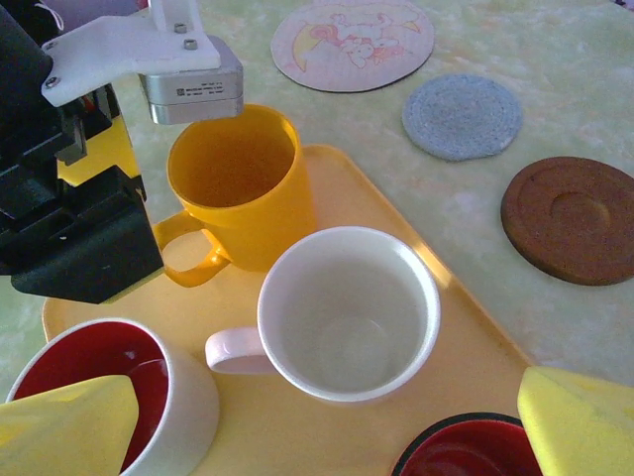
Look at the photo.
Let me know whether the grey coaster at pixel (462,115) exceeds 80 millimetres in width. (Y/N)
Y
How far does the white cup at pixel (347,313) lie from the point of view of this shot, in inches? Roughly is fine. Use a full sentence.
From where the picture was taken, the white cup at pixel (347,313) is about 10 inches away.
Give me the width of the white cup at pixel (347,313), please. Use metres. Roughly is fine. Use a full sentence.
From the image, the width of the white cup at pixel (347,313) is estimated at 0.08 metres.
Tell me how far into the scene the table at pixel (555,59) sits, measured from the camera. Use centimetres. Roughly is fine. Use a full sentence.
The table at pixel (555,59) has a depth from the camera of 38 centimetres.
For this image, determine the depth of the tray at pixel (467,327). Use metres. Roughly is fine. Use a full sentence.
The camera is separated from the tray at pixel (467,327) by 0.26 metres.
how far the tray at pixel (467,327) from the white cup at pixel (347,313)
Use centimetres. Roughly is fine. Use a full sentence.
The tray at pixel (467,327) and the white cup at pixel (347,313) sit about 8 centimetres from each other.
